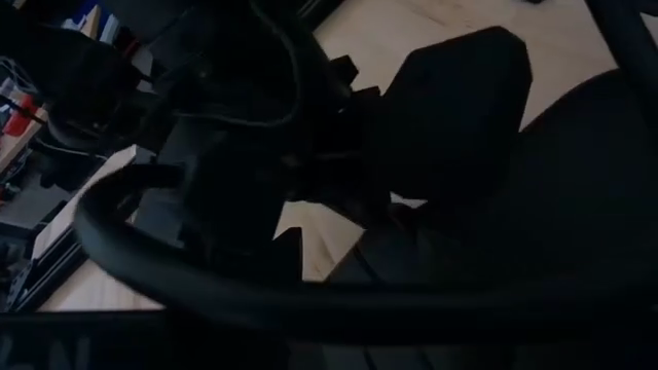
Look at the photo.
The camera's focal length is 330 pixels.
Question: Compare the depth of point (181,76) and point (460,141). Which is farther?
1) point (181,76)
2) point (460,141)
Answer: 1)

Question: please estimate depth for point (214,23)
1) 26.0cm
2) 11.8cm
Answer: 2)

Question: What depth would a depth sensor at the camera report for point (540,57)?
1) 24.6cm
2) 36.5cm
Answer: 1)

Question: Checking: how far is point (540,57) from point (369,53)?
1) 2.4cm
2) 4.5cm
3) 16.9cm
4) 8.7cm
Answer: 3)

Question: Distance of point (369,53) from the lens?
1) 21.7cm
2) 36.0cm
Answer: 2)

